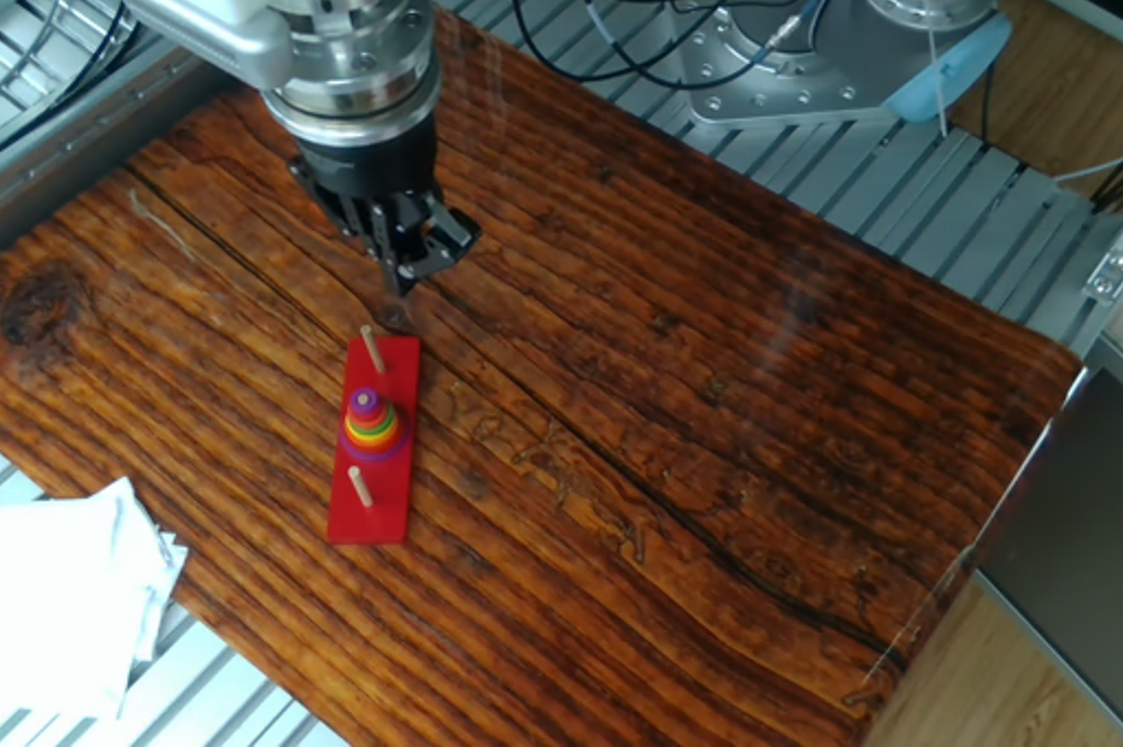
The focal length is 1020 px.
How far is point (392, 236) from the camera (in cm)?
58.1
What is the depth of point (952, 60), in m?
0.844
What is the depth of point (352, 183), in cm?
52.0
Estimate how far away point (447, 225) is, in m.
0.560
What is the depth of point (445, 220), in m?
0.559
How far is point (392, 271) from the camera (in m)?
0.625
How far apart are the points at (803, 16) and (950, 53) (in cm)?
14.3
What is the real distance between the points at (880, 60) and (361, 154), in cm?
54.7
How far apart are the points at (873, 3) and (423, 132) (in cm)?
49.2
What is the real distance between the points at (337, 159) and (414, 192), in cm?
4.9
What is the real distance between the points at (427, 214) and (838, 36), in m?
0.514
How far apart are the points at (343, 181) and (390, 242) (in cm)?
6.9
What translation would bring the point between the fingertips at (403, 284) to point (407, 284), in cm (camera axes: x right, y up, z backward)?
0.6, -0.1, 2.0
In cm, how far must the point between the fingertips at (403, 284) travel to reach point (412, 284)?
2.2
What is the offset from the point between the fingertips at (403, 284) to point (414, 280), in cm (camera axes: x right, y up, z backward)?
1.0, 0.1, 2.0
